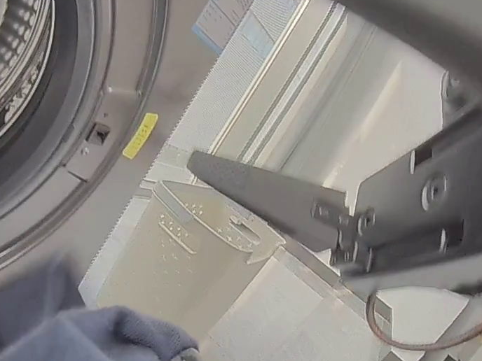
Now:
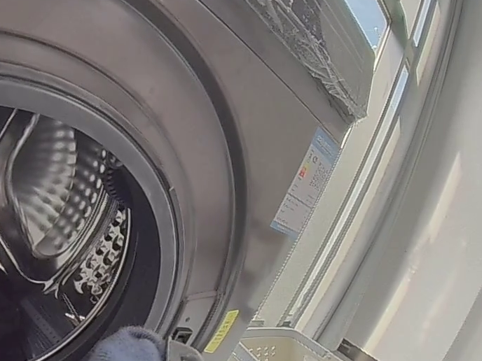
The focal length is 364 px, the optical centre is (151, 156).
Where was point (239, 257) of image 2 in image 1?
[159, 58]
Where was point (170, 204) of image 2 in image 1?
out of view
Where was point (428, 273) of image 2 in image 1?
[356, 168]
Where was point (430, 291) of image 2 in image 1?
[356, 185]
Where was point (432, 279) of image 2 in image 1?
[359, 174]
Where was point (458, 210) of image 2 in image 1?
[392, 114]
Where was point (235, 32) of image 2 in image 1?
out of view
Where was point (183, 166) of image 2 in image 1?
out of view
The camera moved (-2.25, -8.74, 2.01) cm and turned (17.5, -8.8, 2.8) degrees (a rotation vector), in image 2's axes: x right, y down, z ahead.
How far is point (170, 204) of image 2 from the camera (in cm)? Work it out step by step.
Match in image 1: out of view, so can't triangulate
Depth by eye ≈ 27.3 cm
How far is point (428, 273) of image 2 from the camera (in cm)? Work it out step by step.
Match in image 1: (356, 168)
Lens distortion: too large to triangulate
Depth by eye ≈ 183.2 cm
